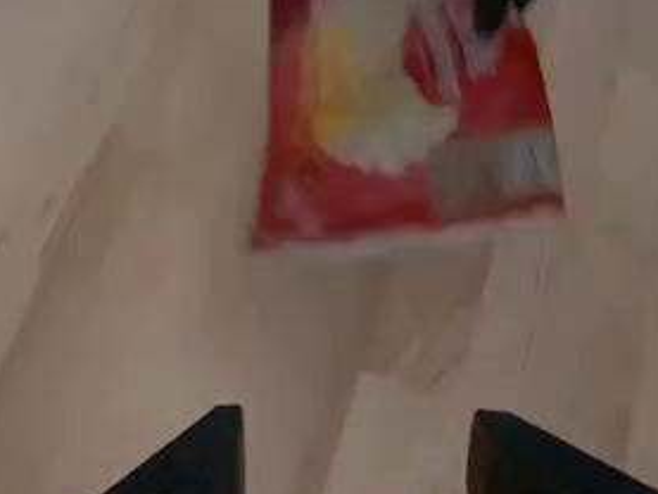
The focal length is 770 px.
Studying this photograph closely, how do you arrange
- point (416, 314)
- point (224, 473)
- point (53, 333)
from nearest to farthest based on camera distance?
point (224, 473) → point (53, 333) → point (416, 314)

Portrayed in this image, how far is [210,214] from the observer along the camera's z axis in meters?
0.34

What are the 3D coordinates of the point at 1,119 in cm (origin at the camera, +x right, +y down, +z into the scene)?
(-13.9, -5.3, 32.3)

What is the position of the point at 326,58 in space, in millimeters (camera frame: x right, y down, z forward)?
(-1, -71, 299)

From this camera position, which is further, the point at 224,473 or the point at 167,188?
the point at 167,188

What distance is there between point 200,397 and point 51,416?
2.35 inches

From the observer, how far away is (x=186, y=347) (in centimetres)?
31.8

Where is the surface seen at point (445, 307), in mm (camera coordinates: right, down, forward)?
(55, 29, 369)

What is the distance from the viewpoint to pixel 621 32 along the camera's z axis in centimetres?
47.6

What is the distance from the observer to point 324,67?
0.30m

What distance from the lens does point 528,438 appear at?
3.64 inches

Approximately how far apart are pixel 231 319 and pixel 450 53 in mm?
139

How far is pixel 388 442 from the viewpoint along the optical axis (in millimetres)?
335

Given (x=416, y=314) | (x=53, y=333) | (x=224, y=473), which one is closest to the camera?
(x=224, y=473)

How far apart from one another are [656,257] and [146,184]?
0.28 m

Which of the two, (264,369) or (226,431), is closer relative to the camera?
(226,431)

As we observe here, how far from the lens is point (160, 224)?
0.33 m

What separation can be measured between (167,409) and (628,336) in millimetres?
241

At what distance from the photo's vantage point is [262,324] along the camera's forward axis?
1.093ft

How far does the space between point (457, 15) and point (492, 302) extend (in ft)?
0.48

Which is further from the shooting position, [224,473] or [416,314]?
[416,314]

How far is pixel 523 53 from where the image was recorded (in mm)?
278

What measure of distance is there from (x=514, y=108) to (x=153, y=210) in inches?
6.17
